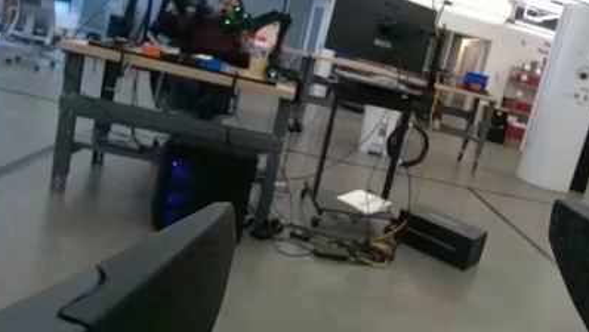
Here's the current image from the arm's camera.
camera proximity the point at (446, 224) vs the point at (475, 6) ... the point at (446, 224)
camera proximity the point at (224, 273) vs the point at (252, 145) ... the point at (224, 273)
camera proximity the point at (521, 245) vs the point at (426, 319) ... the point at (426, 319)
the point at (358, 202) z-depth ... 299 cm
